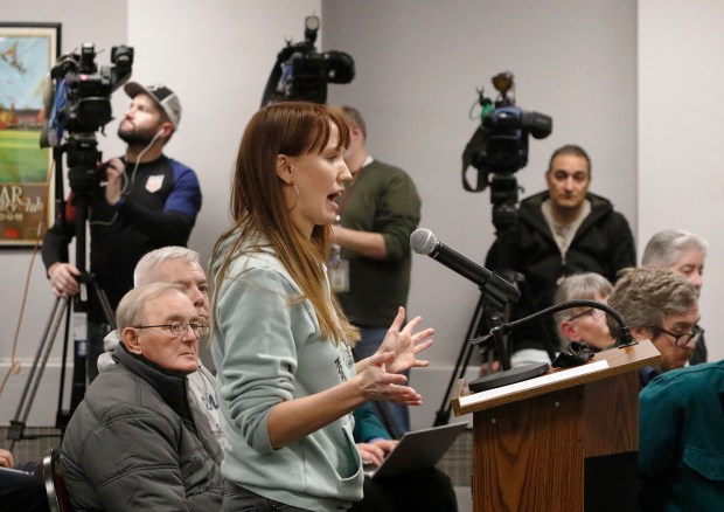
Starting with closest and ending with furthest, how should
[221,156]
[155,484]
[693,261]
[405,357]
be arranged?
[405,357]
[155,484]
[693,261]
[221,156]

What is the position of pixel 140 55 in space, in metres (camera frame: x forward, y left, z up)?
(7.92, 0.92, 0.84)

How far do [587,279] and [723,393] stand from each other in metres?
2.64

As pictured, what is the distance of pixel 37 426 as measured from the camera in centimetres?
860

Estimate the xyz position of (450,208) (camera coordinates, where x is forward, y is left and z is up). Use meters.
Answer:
(9.14, -0.42, 0.23)

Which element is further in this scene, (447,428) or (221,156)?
(221,156)

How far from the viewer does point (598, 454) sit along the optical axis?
9.46 feet

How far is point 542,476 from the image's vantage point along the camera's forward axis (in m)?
2.84

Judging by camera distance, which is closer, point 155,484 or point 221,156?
point 155,484

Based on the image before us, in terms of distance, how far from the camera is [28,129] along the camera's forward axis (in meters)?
9.11

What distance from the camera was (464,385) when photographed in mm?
3063

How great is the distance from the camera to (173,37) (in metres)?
7.93

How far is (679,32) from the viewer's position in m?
8.46

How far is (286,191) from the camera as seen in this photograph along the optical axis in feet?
9.63

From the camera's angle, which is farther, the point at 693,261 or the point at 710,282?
the point at 710,282

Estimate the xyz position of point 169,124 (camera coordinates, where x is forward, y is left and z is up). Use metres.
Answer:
(7.43, 0.75, 0.51)

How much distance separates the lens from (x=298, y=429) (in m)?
2.68

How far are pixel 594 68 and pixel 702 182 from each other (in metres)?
0.93

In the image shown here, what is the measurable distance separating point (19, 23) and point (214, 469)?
17.0ft

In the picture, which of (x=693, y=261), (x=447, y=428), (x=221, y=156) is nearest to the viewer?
(x=447, y=428)

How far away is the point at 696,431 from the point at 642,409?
0.47 feet

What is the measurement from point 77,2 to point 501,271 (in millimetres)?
3218

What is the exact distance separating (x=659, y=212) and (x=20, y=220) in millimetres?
3036
